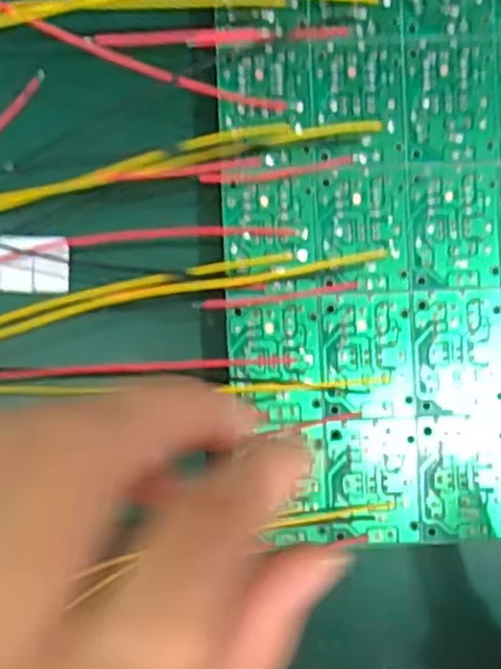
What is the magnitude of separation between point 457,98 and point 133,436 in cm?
14.3

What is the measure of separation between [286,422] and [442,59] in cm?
10.9

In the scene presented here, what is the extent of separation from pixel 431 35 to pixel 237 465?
145mm

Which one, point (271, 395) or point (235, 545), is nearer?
point (235, 545)

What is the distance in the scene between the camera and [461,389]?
20.6cm

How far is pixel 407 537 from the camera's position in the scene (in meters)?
0.200

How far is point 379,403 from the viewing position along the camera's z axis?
8.03 inches

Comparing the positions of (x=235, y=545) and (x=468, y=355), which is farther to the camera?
(x=468, y=355)

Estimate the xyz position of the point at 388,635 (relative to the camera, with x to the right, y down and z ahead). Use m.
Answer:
(0.040, 0.088, 0.207)

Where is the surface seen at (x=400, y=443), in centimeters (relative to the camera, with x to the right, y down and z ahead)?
(4.2, 3.0, 20.3)

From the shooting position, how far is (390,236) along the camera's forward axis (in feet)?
0.687

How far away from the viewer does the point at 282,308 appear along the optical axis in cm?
20.6

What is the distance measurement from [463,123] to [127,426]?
0.139 m

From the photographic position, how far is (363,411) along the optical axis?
204mm

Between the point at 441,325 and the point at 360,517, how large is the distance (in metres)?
0.058

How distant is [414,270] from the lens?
20.9 cm

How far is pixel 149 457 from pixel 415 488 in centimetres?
10.1

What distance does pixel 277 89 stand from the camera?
0.213 m

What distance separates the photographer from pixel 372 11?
0.710 feet

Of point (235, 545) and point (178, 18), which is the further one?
point (178, 18)

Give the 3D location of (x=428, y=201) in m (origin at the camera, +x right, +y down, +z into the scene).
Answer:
(0.049, -0.036, 0.211)
